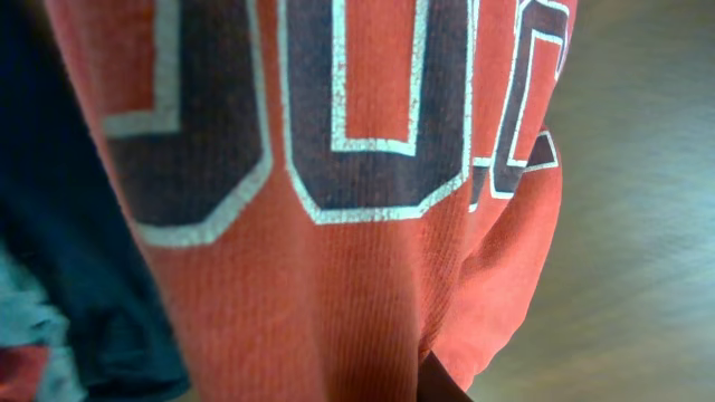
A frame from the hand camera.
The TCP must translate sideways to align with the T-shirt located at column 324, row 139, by 5 millimetres left.
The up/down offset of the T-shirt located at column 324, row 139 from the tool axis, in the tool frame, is 54 millimetres up.
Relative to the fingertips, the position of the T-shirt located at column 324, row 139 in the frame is higher.
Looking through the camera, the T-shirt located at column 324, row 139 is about 63 millimetres away.
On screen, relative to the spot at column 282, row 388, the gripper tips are higher.
